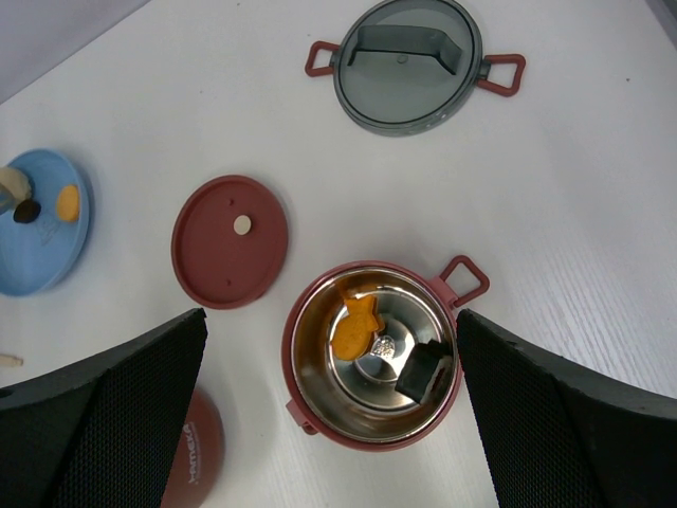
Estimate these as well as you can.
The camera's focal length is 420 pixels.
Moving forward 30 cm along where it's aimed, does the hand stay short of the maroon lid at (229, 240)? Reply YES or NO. NO
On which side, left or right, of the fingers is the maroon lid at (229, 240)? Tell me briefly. The maroon lid at (229, 240)? left.
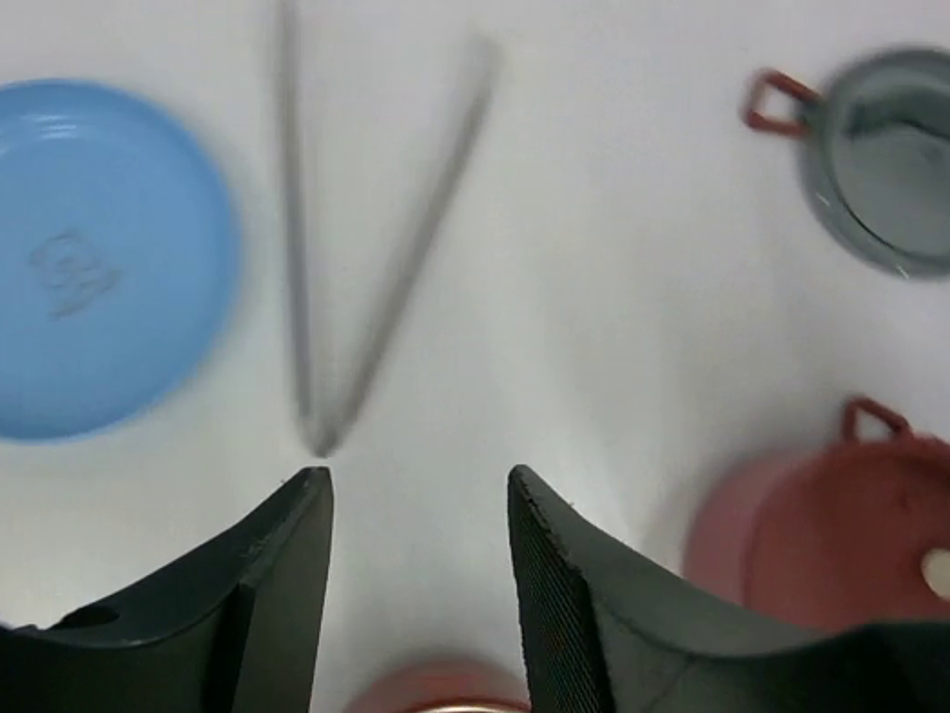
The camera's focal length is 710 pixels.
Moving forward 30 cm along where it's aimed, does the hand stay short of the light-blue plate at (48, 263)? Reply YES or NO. NO
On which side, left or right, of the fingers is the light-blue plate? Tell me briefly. The light-blue plate? left.
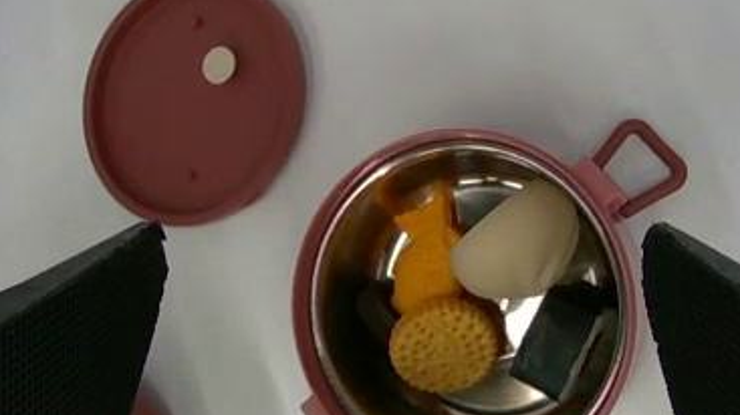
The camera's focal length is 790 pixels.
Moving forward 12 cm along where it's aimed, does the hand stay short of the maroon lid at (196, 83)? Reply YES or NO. YES
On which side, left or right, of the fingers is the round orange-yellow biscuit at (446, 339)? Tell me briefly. The round orange-yellow biscuit at (446, 339)? right.
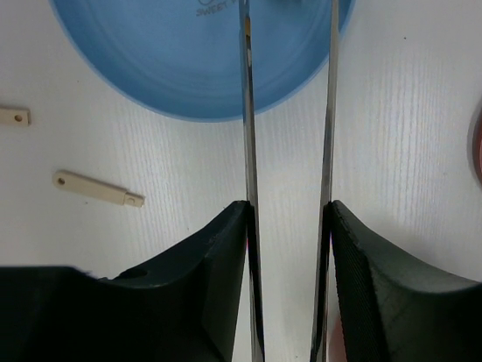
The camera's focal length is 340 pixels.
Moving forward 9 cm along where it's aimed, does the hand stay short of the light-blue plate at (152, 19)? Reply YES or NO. YES
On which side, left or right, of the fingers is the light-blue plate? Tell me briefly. The light-blue plate? left.
